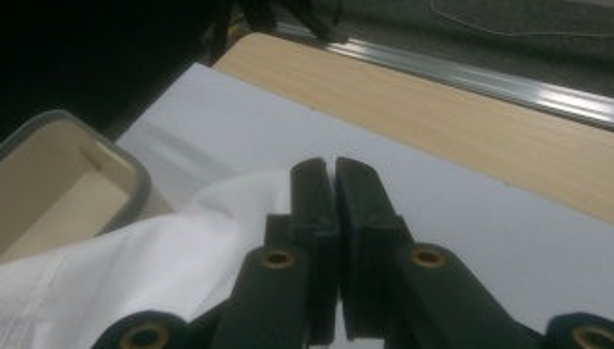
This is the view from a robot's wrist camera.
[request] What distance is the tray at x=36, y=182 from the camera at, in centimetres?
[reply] 42.3 cm.
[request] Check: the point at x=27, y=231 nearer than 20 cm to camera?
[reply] No.
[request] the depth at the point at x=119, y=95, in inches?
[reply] 54.8 in.
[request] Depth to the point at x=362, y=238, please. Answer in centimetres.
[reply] 7.6 cm.
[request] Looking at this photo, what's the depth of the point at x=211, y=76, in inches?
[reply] 20.1 in.
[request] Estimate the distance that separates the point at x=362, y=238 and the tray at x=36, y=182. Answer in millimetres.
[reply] 457 mm.
